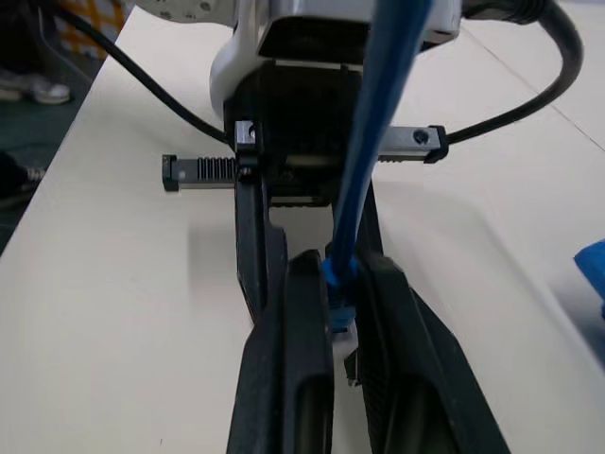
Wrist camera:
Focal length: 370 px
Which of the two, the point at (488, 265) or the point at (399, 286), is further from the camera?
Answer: the point at (488, 265)
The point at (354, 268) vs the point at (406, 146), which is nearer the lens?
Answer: the point at (354, 268)
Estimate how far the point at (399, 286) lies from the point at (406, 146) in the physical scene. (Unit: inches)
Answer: 3.2 inches
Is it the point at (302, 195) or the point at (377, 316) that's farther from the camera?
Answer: the point at (302, 195)
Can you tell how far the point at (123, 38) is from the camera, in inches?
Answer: 10.8 inches
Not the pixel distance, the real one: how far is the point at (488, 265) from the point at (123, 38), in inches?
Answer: 11.5 inches
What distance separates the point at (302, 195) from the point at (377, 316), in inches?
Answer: 3.3 inches
